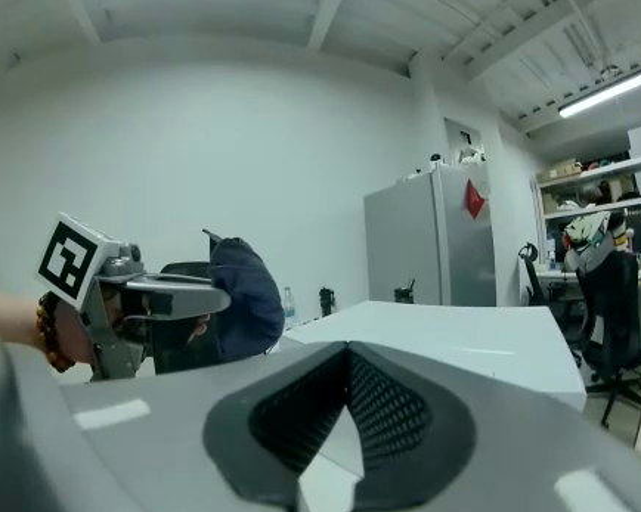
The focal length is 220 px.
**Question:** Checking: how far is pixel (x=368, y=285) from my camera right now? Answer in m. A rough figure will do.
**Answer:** approx. 1.41 m

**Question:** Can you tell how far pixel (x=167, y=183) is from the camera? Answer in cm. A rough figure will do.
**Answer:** approx. 108 cm

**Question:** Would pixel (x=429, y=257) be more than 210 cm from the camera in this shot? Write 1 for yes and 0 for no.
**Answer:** 0

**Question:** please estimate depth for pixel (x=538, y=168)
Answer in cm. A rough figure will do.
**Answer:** approx. 219 cm

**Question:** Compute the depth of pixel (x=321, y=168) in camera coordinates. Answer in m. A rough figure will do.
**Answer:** approx. 1.32 m

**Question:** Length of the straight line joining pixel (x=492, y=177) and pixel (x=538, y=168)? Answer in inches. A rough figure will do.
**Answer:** approx. 76 in

